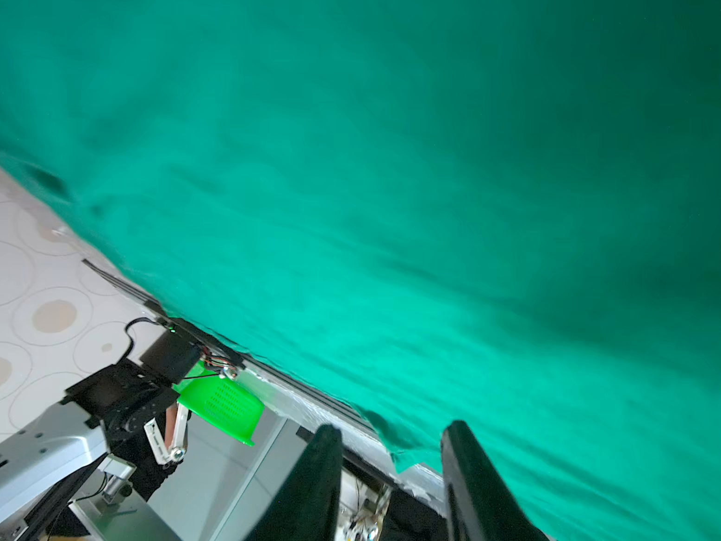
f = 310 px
What is the up/down distance the TCP must travel in the tool frame to align with the green cloth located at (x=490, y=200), in millimeters? Count up as positive. Answer: 71
How far left/right must the TCP travel to sit in line with the green cloth, in millimeters? Use signs: + is left. Answer: -18
The green cloth is how far from the camera, in millimeters? Answer: 60
